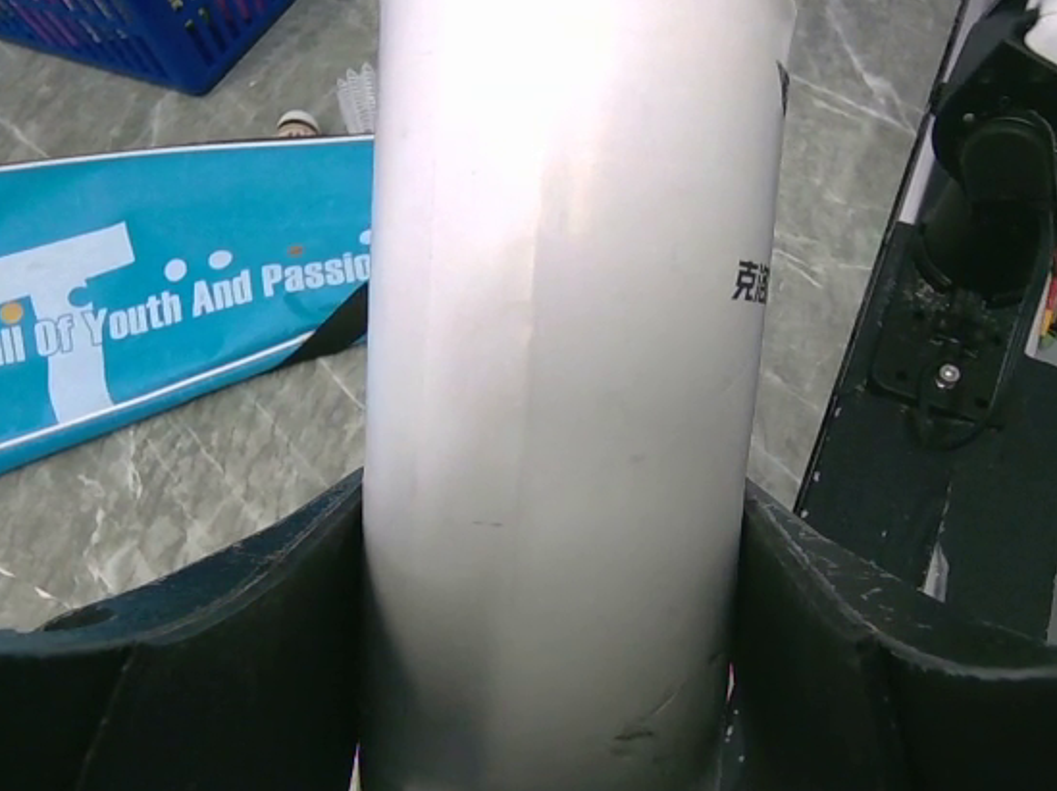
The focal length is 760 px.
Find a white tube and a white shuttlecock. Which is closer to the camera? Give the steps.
White tube: at (580, 104), depth ≈ 9.0 cm
White shuttlecock: at (357, 85), depth ≈ 50.0 cm
Compare the depths: 9.0 < 50.0
Closer: white tube
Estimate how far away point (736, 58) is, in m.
0.097
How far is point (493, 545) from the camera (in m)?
0.095
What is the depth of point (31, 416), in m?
0.376
